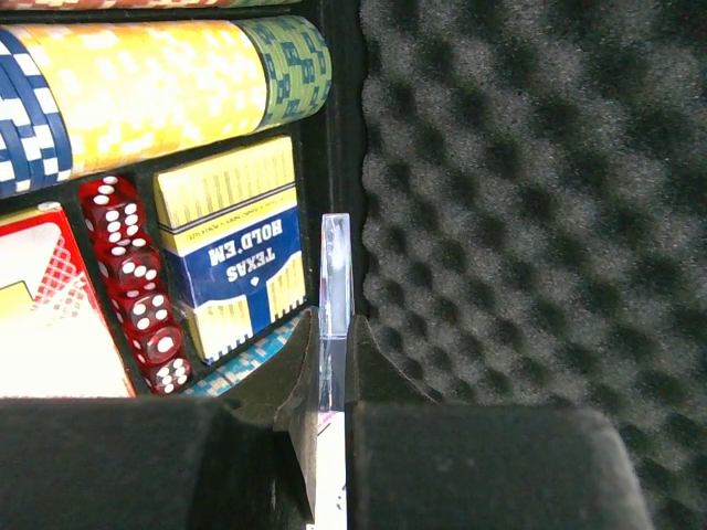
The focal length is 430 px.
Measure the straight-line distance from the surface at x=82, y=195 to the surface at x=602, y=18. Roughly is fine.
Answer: 18 centimeters.
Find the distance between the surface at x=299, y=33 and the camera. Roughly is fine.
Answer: 16 centimeters.
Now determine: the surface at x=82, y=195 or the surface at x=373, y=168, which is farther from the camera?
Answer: The surface at x=373, y=168.
